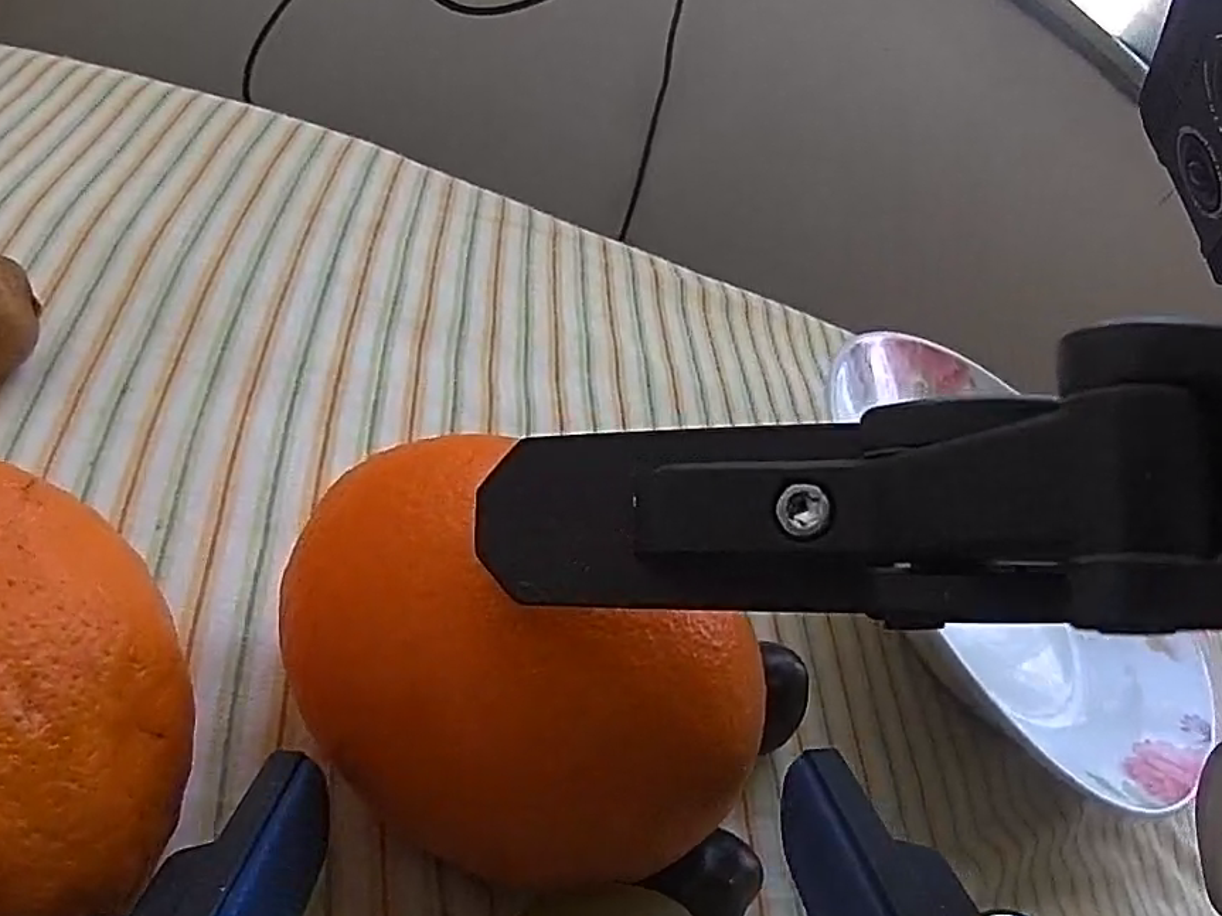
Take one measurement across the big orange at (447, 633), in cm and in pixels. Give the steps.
Physical size ≈ 7.0 cm
Endpoints: (305, 527), (709, 830)
Size in the image = √((709 - 305)² + (830 - 527)²) = 505 px
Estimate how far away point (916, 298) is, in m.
0.530
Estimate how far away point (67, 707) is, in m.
0.081
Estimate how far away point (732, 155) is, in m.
0.460
